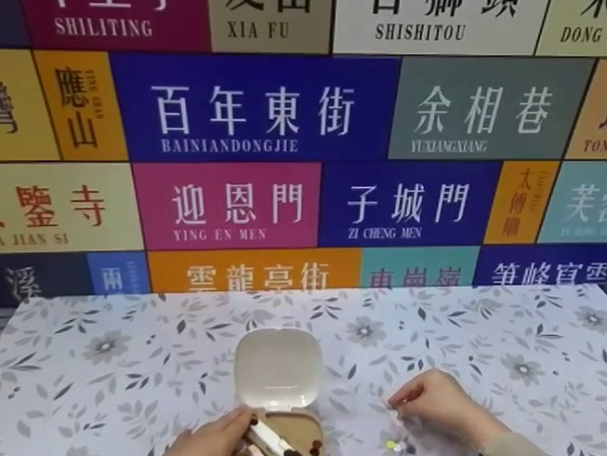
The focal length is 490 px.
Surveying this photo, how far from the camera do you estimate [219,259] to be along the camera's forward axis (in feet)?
2.913

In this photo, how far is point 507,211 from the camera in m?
0.885

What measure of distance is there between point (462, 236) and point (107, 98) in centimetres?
63.9

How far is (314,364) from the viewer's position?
626 mm

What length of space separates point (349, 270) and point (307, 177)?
0.678 ft

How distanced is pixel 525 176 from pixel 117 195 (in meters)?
0.694

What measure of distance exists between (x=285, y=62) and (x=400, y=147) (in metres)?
0.230

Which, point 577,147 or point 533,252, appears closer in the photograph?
point 577,147

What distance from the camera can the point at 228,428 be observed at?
55.6cm

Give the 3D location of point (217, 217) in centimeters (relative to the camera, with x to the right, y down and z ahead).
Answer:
(-14.7, -1.7, 84.8)

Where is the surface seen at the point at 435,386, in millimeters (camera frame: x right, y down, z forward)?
(170, 205, 620)

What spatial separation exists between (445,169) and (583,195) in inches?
10.53

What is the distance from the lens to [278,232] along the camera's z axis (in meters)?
0.869

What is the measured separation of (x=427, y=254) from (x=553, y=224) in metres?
0.235

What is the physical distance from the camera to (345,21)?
27.22 inches

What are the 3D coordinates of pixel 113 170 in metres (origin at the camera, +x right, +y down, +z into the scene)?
(-0.302, -0.091, 0.791)

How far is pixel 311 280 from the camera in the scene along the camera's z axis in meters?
0.918

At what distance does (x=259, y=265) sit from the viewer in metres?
0.895

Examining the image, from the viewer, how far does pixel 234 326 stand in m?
0.831
